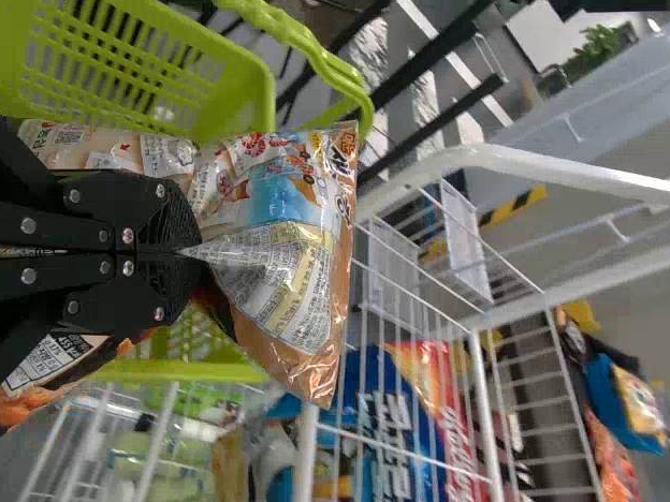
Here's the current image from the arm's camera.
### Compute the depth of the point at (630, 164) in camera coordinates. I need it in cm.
161.4 cm

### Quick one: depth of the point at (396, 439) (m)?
0.418 m

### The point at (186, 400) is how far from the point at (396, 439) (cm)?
47.1 cm

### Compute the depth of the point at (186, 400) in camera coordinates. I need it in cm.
75.0 cm

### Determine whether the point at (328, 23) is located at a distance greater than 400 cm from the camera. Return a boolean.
False

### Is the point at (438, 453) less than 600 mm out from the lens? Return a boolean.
True

